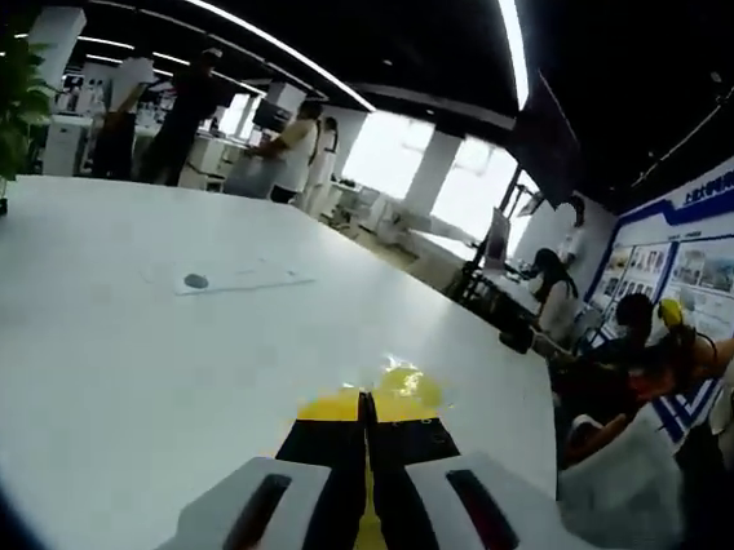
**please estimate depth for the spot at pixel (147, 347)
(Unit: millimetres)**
218 millimetres or so.

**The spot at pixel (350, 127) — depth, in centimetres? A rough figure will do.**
554 centimetres, roughly.

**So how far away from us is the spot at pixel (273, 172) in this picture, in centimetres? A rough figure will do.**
It's roughly 205 centimetres from the lens.

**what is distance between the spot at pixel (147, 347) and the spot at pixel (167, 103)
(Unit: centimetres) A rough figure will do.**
I'd say 587 centimetres.

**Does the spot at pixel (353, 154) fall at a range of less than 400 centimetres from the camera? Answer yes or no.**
No.

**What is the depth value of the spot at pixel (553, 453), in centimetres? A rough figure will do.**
Roughly 30 centimetres from the viewpoint.

